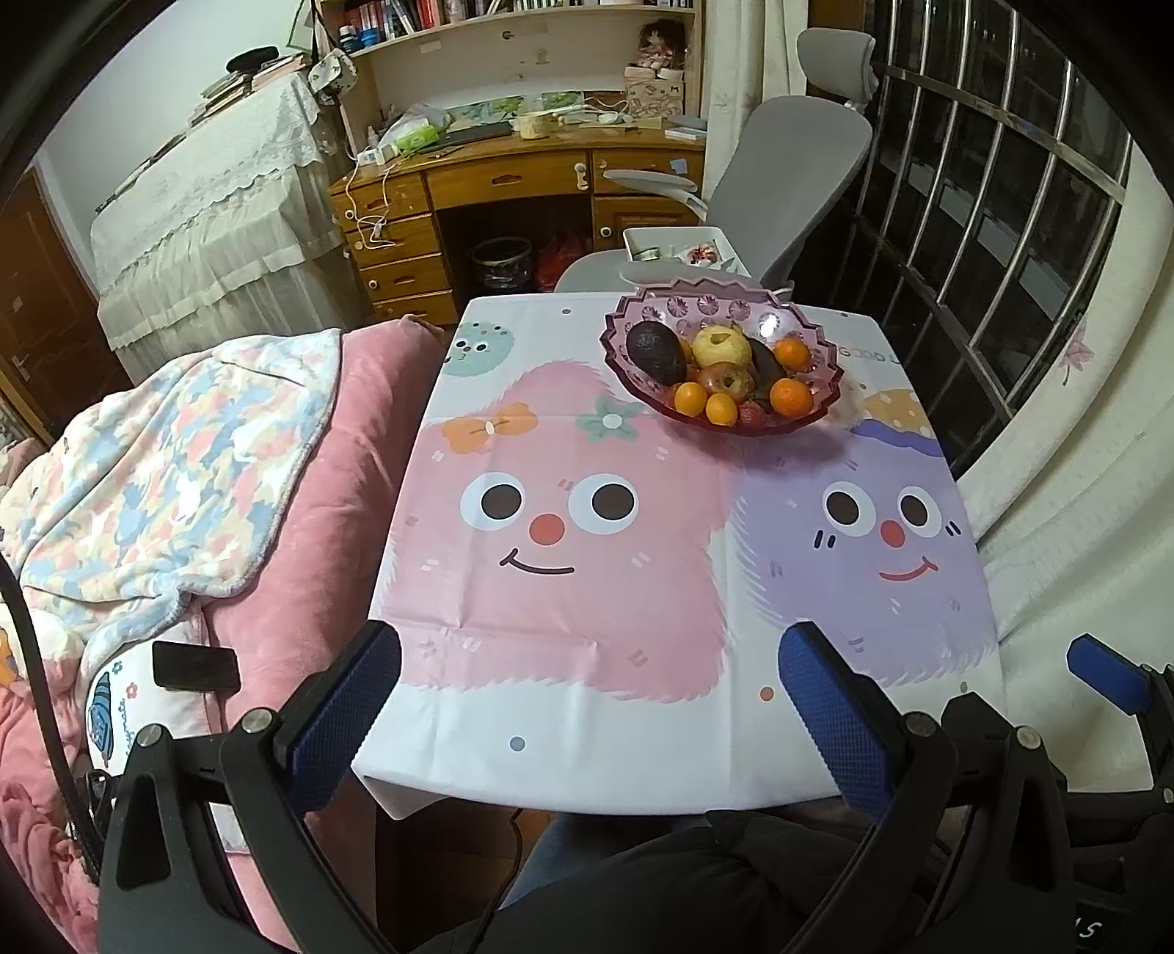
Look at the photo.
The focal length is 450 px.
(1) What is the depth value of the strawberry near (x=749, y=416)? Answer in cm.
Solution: 41.3 cm
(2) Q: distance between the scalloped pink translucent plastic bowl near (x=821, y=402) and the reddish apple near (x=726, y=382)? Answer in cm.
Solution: 10.3 cm
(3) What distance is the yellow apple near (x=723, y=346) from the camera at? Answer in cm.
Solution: 47.0 cm
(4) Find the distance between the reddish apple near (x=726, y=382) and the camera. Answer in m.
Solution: 0.443 m
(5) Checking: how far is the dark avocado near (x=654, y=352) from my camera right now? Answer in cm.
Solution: 45.2 cm
